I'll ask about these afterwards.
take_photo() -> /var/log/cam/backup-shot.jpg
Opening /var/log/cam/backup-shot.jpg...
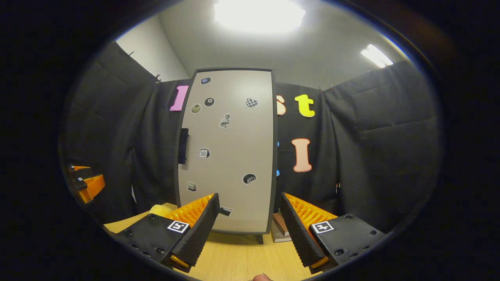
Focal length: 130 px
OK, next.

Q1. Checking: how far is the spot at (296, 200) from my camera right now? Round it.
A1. about 12 centimetres

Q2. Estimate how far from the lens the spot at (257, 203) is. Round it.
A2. about 41 centimetres

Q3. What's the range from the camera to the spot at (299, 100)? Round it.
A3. about 105 centimetres

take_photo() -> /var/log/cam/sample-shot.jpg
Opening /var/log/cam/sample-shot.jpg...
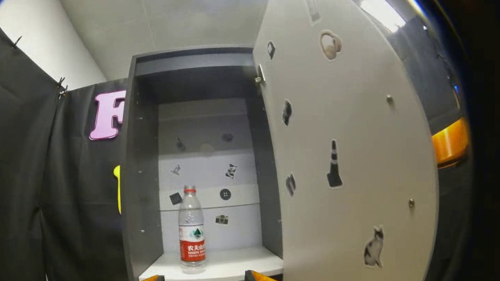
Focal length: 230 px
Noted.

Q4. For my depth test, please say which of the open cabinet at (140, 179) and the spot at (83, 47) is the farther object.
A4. the spot at (83, 47)

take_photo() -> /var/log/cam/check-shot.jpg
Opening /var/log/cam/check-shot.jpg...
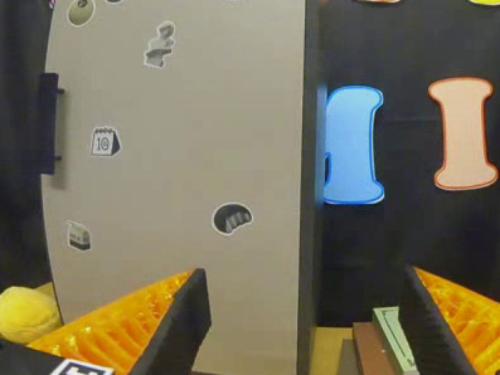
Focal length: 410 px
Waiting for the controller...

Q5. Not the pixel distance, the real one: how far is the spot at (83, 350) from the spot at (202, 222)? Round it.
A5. about 38 centimetres

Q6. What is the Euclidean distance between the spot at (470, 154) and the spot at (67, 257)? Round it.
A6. about 88 centimetres

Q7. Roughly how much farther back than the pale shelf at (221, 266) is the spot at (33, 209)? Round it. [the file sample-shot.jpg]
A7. about 20 centimetres

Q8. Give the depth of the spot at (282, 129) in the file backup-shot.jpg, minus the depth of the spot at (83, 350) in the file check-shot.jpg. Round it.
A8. 91 centimetres

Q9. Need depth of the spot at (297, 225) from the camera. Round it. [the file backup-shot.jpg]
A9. about 8 centimetres

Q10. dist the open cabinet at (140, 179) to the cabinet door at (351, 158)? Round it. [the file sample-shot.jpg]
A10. about 47 centimetres

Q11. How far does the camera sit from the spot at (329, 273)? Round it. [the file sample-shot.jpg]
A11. about 25 centimetres

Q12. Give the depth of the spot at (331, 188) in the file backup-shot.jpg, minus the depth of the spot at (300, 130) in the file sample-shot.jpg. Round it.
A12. 38 centimetres

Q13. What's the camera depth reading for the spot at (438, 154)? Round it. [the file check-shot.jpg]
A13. about 88 centimetres

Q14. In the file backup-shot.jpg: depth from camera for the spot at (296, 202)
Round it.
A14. about 12 centimetres

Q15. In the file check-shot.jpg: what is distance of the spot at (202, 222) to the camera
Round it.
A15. about 48 centimetres

